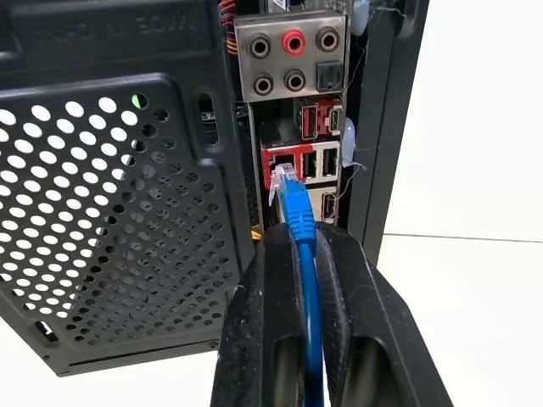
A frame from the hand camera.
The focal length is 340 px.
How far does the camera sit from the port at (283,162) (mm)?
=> 142 mm
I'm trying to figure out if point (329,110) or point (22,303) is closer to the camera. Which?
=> point (329,110)
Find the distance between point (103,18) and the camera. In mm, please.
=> 98 mm
